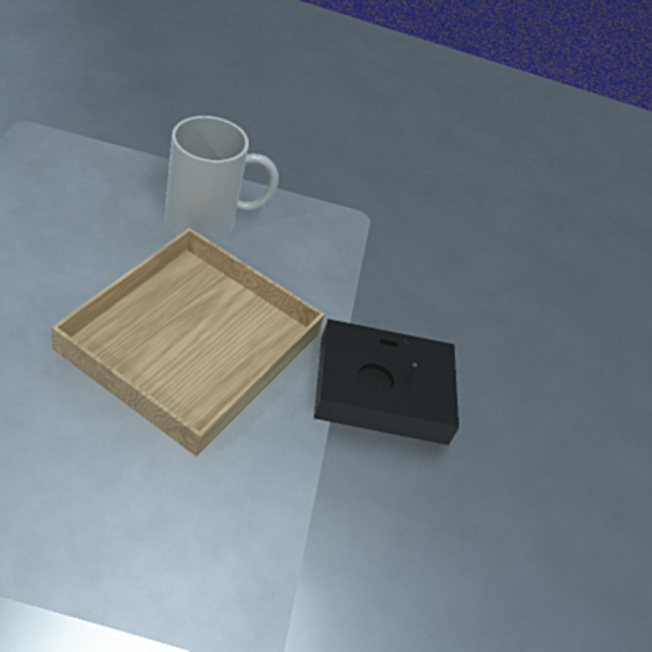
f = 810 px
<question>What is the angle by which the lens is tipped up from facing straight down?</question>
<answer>44 deg.</answer>
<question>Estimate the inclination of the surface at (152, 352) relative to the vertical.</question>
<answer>90 deg.</answer>
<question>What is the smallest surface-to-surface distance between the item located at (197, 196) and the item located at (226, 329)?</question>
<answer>1.3 cm.</answer>
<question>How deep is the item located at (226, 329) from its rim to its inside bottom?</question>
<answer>2.6 cm.</answer>
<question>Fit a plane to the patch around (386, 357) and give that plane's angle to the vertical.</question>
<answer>90 deg.</answer>
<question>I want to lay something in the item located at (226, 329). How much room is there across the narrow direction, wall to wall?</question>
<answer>15.6 cm.</answer>
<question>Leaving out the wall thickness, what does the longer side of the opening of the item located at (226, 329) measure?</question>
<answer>17.6 cm.</answer>
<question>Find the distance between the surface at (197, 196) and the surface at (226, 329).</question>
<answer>13.5 cm.</answer>
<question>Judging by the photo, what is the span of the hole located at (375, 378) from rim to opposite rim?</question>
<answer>3.3 cm.</answer>
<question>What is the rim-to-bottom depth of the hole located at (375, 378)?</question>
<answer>0.7 cm.</answer>
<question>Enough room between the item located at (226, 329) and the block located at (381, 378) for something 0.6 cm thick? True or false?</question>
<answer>False.</answer>
